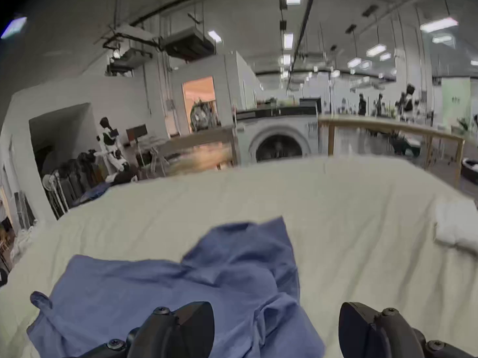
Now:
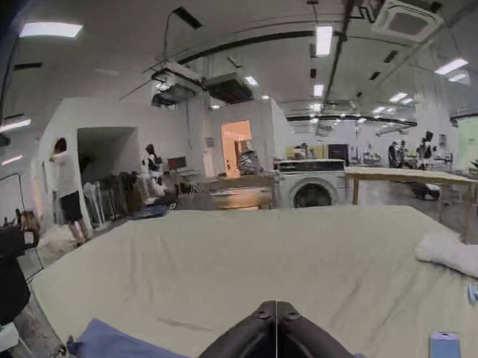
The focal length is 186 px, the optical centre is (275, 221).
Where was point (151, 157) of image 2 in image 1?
[107, 131]
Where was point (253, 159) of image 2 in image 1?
[208, 111]
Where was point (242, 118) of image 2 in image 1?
[205, 76]
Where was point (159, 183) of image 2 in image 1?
[117, 157]
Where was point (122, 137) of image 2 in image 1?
[77, 116]
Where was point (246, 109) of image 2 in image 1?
[208, 66]
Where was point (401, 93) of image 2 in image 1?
[380, 46]
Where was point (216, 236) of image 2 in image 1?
[141, 215]
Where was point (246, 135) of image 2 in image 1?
[210, 93]
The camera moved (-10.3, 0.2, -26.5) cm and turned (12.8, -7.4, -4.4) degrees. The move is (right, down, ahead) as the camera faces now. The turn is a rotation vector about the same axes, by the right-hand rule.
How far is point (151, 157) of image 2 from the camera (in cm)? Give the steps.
In image 1: (107, 131)
Lens distortion: too large to triangulate
Estimated depth ≈ 331.3 cm
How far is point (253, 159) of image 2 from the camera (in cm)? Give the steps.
In image 1: (208, 111)
Lens distortion: too large to triangulate
Estimated depth ≈ 186.8 cm
